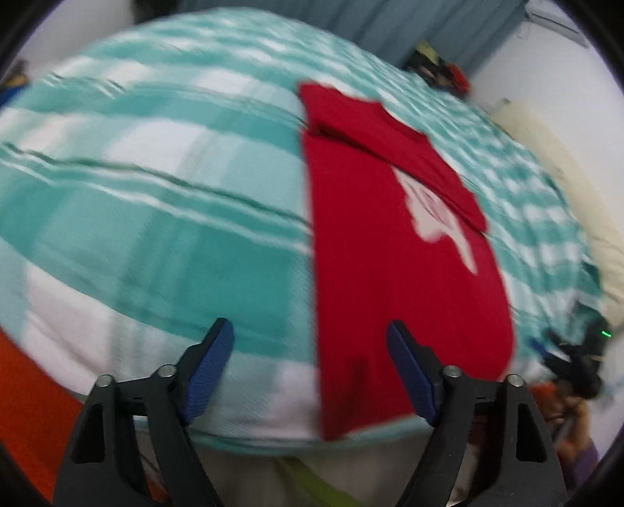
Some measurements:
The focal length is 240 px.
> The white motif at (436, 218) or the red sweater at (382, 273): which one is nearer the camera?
the red sweater
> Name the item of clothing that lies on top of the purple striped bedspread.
The bedspread is teal and white checked, not purple striped; a red garment lies on it.
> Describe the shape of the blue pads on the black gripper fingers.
The blue pads are flat and roughly rectangular.
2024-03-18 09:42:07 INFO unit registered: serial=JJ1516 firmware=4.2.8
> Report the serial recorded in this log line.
JJ1516
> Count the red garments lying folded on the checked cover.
There is one red garment on the cover.
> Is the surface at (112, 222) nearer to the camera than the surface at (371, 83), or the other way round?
the surface at (112, 222)
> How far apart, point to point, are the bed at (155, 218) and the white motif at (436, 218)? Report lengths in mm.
290 mm
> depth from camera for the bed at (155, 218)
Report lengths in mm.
126 mm
